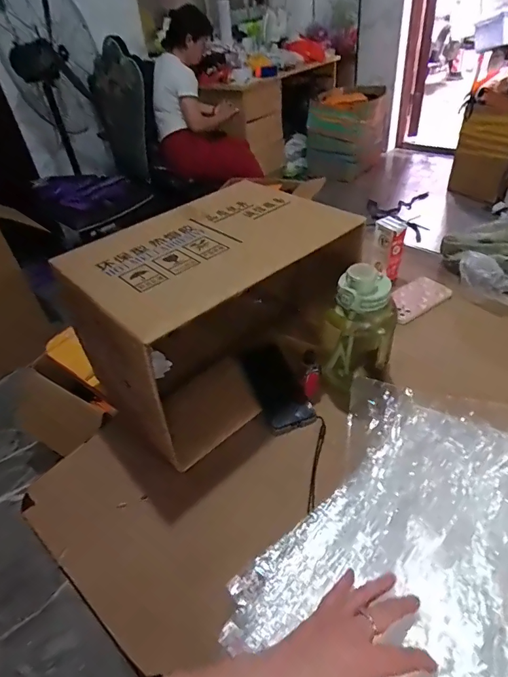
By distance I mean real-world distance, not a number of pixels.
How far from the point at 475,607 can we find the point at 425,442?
18.4 centimetres

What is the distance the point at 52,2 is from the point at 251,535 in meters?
2.638

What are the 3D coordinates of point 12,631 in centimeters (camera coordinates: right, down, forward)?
(-63.3, 76.8, 108.2)

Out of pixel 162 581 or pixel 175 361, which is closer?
pixel 162 581

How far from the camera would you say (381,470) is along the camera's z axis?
51.9 cm

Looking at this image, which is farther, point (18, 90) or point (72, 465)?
point (18, 90)

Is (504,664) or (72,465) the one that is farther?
(72,465)

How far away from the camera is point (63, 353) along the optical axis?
918mm

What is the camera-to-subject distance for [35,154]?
220.2 cm

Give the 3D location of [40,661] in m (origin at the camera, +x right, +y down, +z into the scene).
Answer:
(-0.528, 0.799, 1.020)

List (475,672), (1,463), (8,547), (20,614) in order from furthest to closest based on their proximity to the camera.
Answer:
1. (1,463)
2. (8,547)
3. (20,614)
4. (475,672)

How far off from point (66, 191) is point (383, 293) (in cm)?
173.4

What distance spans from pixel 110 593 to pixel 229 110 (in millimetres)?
2692

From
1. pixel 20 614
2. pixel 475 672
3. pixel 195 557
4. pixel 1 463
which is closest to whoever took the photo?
pixel 475 672

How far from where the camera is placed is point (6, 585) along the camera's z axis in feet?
3.830

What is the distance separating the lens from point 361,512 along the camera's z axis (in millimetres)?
501

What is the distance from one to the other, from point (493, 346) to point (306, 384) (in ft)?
1.186

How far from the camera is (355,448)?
1.815 feet

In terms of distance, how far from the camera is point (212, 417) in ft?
2.142

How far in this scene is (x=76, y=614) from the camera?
1075 millimetres

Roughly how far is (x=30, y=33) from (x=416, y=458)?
250.1 centimetres

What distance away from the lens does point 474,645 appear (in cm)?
39.5

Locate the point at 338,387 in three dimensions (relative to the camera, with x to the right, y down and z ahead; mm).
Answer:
(144, 84, 705)
